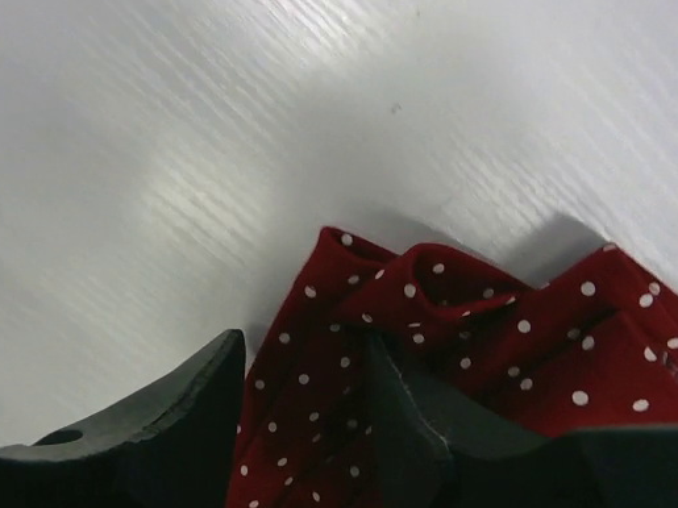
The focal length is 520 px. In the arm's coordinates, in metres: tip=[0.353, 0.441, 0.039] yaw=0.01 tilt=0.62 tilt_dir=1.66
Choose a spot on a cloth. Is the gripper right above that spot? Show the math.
Cloth: pixel (597, 348)
Where the gripper would land: (313, 340)
Offset right in the image ≈ 0.072 m
Offset up in the image ≈ 0.004 m
Image right, in the arm's axes = (cos(yaw), sin(yaw)) = (cos(0.01), sin(0.01)) = (1.000, 0.010)
Image up, in the arm's axes = (-sin(yaw), cos(yaw)) = (-0.010, 1.000)
Move = offset right * image right + offset up * image up = 0.072 * (1.000, 0.010) + 0.004 * (-0.010, 1.000) = (0.072, 0.005) m
New position = tip + move = (0.353, 0.441) + (0.072, 0.005) = (0.425, 0.446) m
Length of the move = sqrt(0.072^2 + 0.005^2) = 0.072 m
Lined up (within 0.02 m)? 0.072 >= 0.02, so no
